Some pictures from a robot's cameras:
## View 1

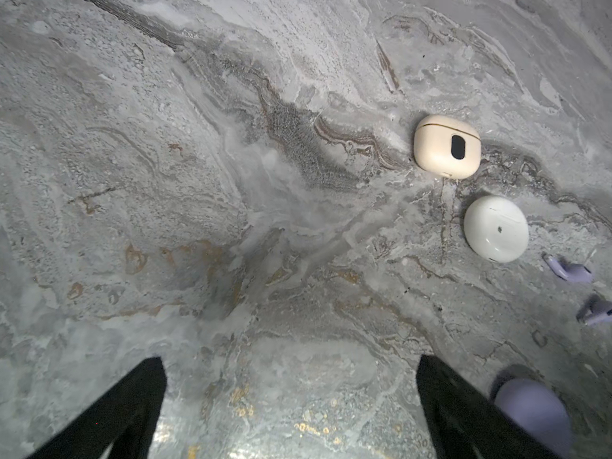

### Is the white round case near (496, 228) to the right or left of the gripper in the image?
Right.

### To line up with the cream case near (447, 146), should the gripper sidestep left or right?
Right.

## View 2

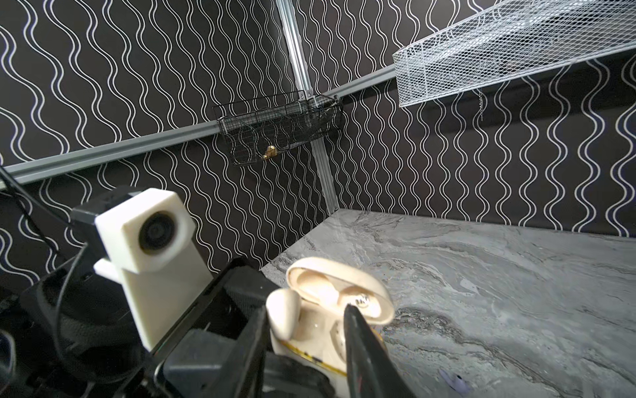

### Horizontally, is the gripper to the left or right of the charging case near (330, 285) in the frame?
Left.

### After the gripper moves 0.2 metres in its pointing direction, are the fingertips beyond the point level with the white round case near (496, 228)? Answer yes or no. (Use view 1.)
Yes.

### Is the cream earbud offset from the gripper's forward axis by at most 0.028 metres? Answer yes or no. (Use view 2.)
Yes.

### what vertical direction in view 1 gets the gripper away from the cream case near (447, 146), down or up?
Down.

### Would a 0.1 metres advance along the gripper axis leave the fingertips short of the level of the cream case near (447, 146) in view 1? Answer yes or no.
Yes.

